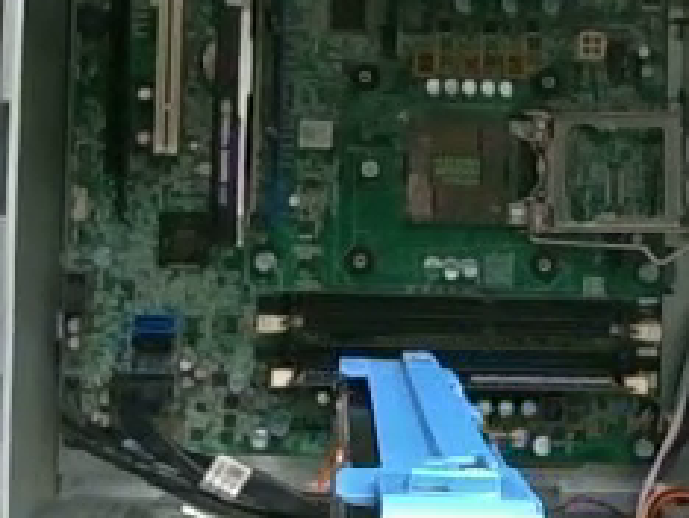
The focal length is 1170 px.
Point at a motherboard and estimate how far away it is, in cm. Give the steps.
Location: (369, 130)
Opposite edges: (72, 151), (684, 171)
Apparent span = √((684 − 72)² + (171 − 151)²) = 612 px
True span ≈ 24.3 cm
Depth = focal length × true span / apparent span = 1170 × 24.3 / 612 = 46.5 cm
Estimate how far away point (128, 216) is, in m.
0.472
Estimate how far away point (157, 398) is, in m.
0.465
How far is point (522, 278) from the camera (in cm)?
47.5
